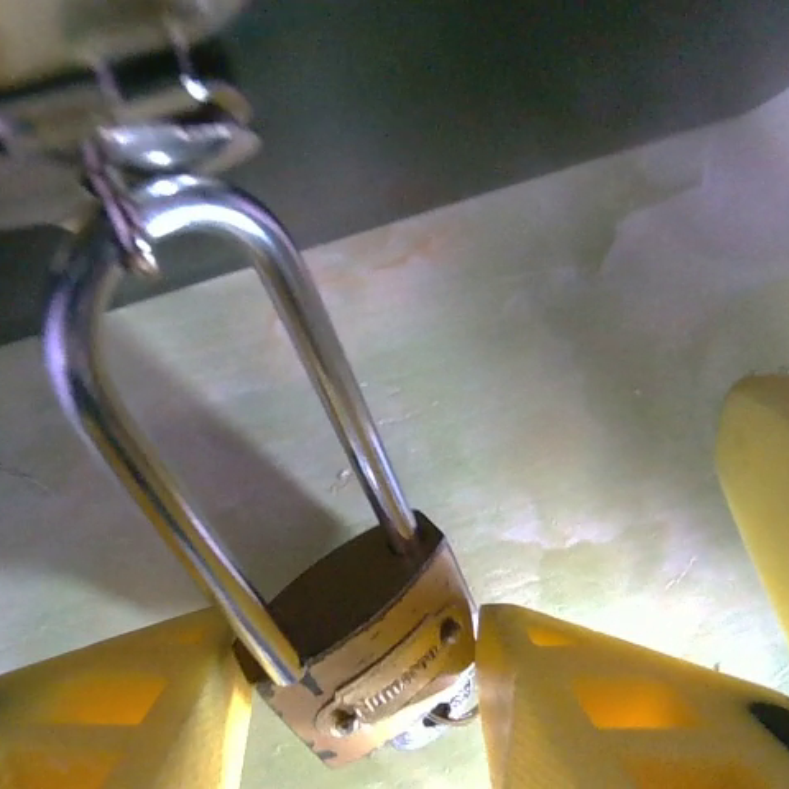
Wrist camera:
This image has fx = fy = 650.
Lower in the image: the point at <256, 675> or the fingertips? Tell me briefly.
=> In the image, the point at <256, 675> appears lower than the fingertips.
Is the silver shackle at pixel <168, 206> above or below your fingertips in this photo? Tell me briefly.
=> In the photo, the silver shackle at pixel <168, 206> is above the fingertips.
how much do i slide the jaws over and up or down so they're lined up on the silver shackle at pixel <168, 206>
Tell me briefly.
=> 0.017 metres left and 0.059 metres up in the gripper frame.
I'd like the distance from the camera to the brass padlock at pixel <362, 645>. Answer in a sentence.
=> It's roughly 0.080 metres from the lens.
